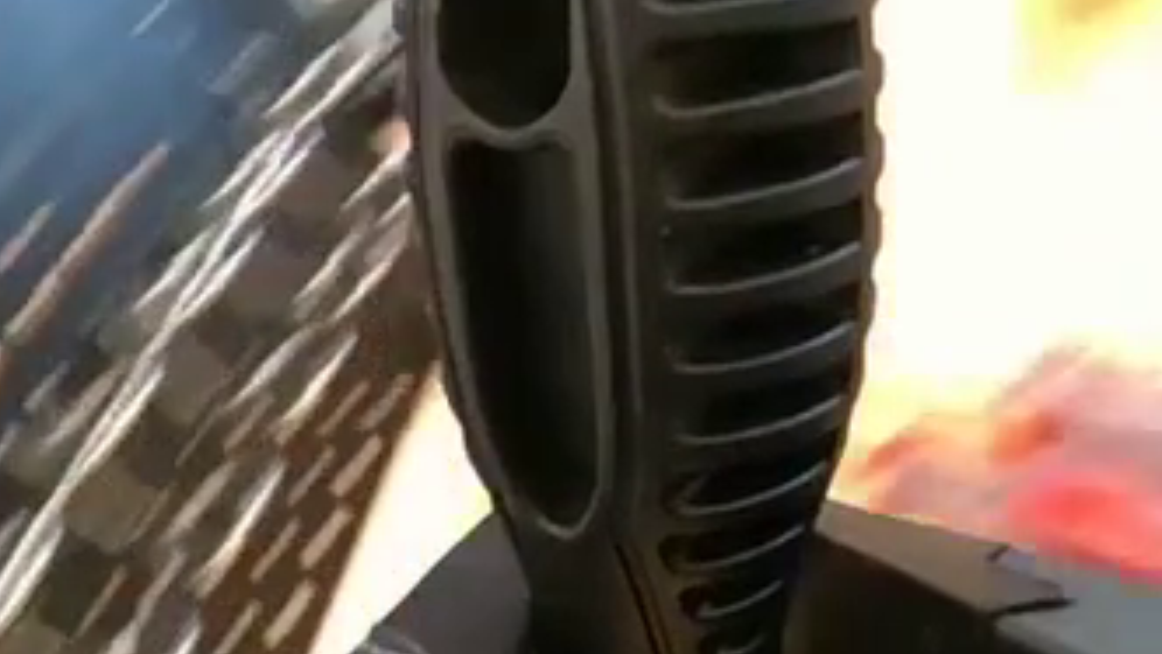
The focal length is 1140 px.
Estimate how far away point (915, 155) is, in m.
0.352
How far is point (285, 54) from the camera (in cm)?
34.5
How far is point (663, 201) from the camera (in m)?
0.063
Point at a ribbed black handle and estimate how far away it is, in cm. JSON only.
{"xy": [642, 68], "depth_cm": 6.1}
